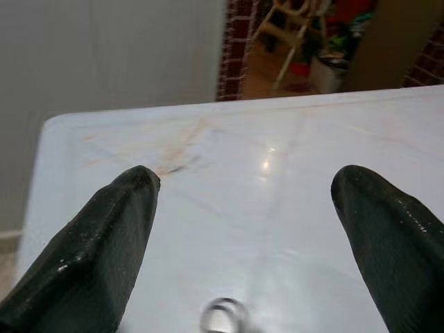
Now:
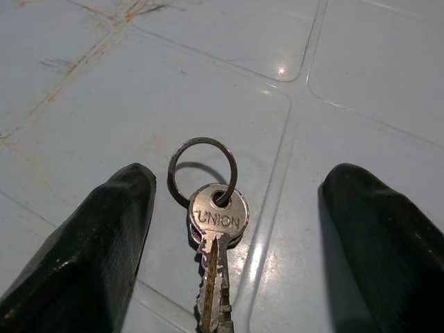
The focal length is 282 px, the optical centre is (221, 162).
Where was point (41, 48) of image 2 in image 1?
hidden
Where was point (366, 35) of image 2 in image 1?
[314, 198]
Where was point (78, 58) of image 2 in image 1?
hidden
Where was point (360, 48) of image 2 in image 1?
[310, 208]
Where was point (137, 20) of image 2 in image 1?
[169, 179]
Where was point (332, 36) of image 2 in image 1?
[293, 198]
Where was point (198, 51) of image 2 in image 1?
[208, 206]
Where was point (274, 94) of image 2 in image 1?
[254, 242]
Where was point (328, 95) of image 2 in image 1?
[287, 244]
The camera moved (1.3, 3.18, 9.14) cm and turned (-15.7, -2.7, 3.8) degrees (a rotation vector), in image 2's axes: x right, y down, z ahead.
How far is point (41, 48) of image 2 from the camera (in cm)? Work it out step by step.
Match in image 1: hidden, so can't triangulate
Depth ≈ 15.0 cm
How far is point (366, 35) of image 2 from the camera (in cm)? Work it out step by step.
Match in image 1: (314, 198)
Lens distortion: small
Without the rotation = (314, 198) rotated by (15.7, 2.7, -3.8) degrees = (329, 113)
Disparity in y = 113 − 35 = 78 px
Pixels from centre = 113 − 162 = -49 px
Depth = (focal length × move down − pixels from centre × move ahead) / disparity = (282 × 3.18 − (-49) × 9.14) / 78 = (896.76 − (-447.86)) / 78 = 1344.62 / 78 = 17.2 cm
